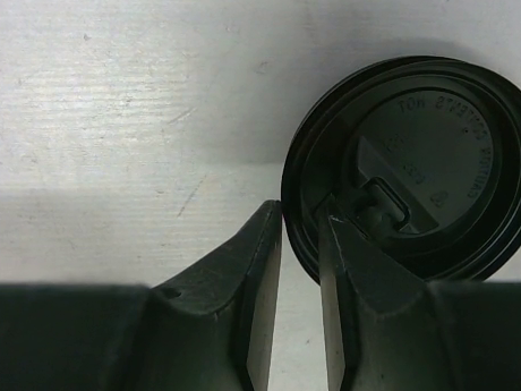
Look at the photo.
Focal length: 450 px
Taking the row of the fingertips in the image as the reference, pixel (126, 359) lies below it.
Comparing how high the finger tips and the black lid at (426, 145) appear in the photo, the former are lower.
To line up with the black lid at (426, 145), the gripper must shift right.
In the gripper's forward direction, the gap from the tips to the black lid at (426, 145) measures 0.026 metres.
